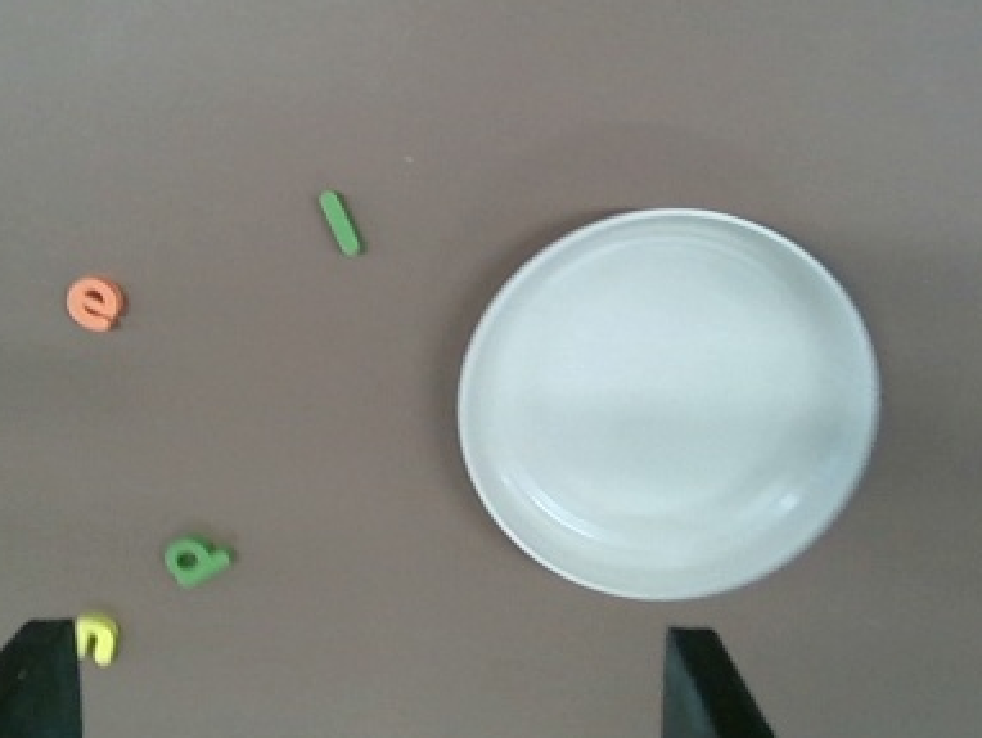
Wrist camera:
Input: does the tool need to go right to center on the beige plate at (672,402)
Answer in JSON.
Output: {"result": true}
Input: Depth to the beige plate at (672,402), please. Report lengths in m. Answer in JSON.
Output: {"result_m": 0.498}
